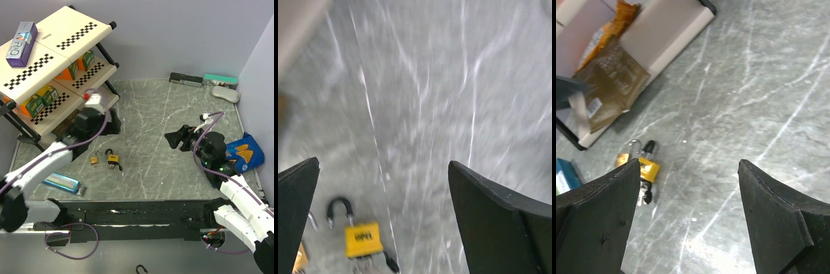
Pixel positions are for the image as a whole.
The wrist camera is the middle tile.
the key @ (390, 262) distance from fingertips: 22 cm.
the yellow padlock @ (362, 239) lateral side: Left.
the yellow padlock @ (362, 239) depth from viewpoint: 29 cm.
